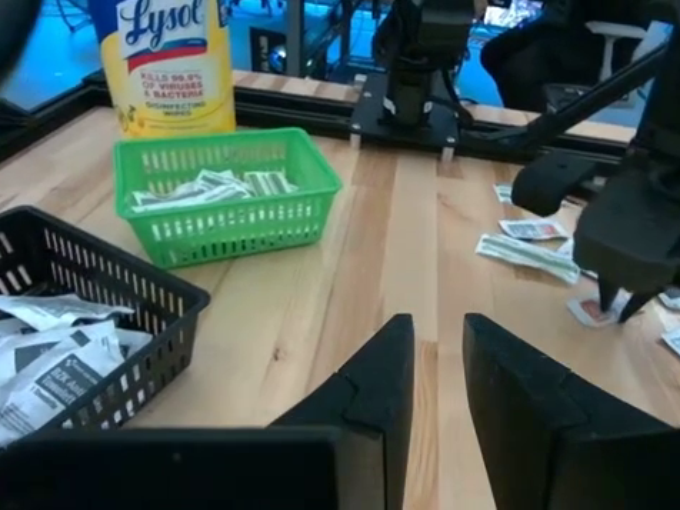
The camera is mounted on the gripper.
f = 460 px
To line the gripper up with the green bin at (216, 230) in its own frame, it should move 14.2 cm to the left and 4.0 cm down.
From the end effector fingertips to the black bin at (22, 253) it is 31.3 cm.
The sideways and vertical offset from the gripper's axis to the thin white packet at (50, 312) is 20.2 cm to the left and 5.9 cm down.
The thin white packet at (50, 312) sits 24.6 cm from the gripper's fingertips.
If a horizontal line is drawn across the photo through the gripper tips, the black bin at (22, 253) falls above it.
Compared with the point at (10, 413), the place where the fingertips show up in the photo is higher.
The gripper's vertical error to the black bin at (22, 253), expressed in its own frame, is 4.3 cm down.
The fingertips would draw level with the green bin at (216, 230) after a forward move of 22.2 cm.
